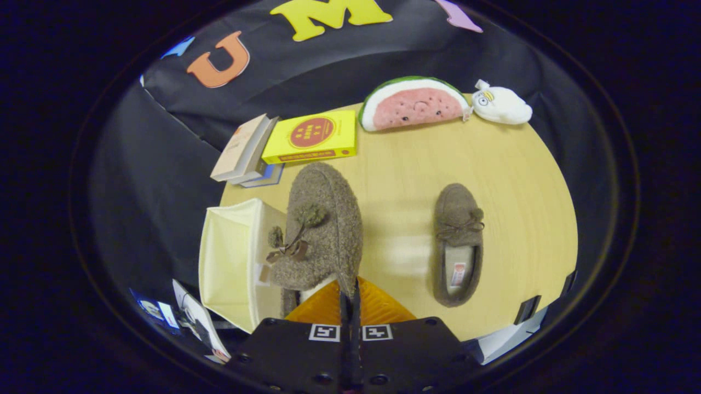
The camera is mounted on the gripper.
Compute the depth of the watermelon plush near column 413, row 104 in camera coordinates. I need it in cm. Digits only.
Answer: 35.2
Need the farther of the surface at column 261, row 245 and the surface at column 320, row 251 from the camera.
Answer: surface at column 261, row 245
Depth-wise, the storage box near column 230, row 262 or the surface at column 415, row 283: which comes first?
Answer: surface at column 415, row 283
Say the depth of the surface at column 403, row 299. I need it in cm. Digits only.
Answer: 25.7
Need the closer of the surface at column 426, row 208 and the surface at column 336, row 229 to the camera.
Answer: surface at column 336, row 229
